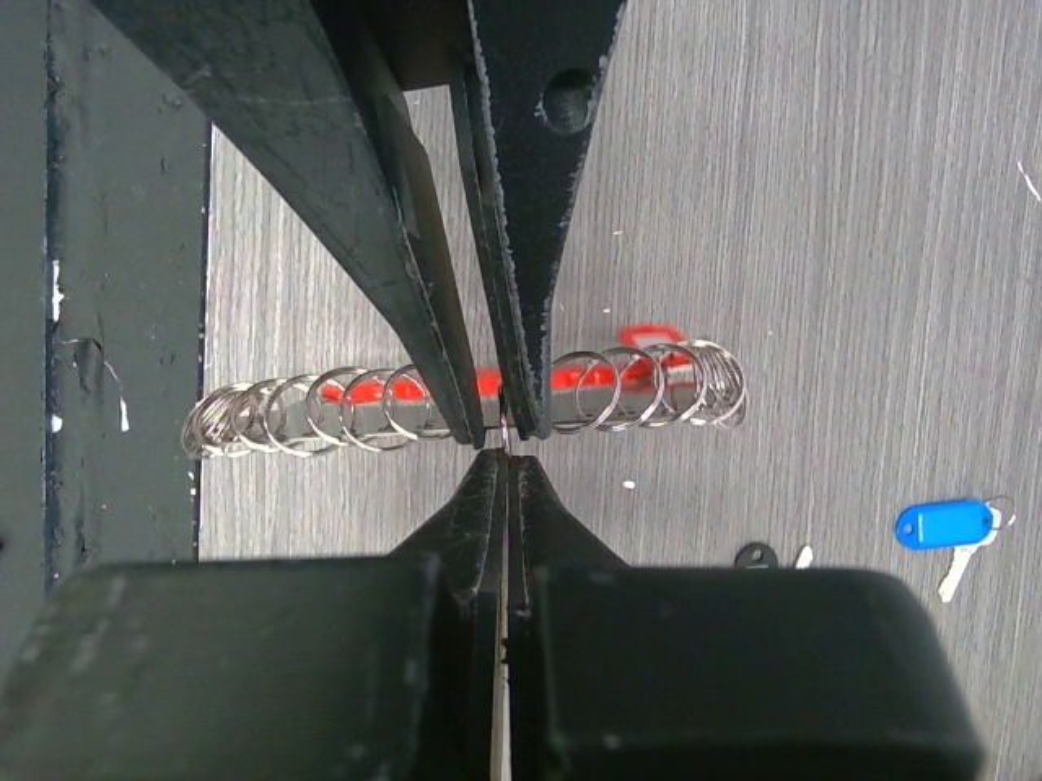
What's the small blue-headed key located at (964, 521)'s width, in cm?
~2.3 centimetres
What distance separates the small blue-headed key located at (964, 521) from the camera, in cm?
~31.0 centimetres
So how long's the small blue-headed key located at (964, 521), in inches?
~2.0 inches
